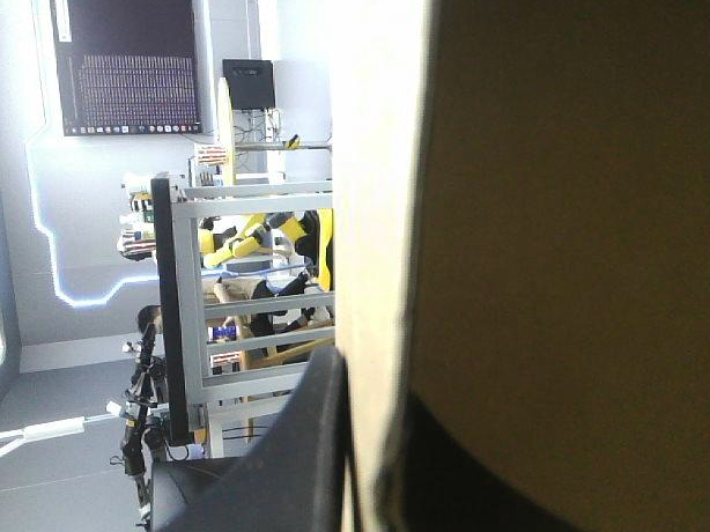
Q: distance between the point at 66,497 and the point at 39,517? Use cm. about 20 cm
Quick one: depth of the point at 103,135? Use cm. about 566 cm
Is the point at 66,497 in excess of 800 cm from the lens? no
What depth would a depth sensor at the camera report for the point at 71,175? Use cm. about 563 cm
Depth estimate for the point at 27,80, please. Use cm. about 531 cm
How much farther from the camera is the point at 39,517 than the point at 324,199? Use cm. about 209 cm
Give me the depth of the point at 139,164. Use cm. about 579 cm
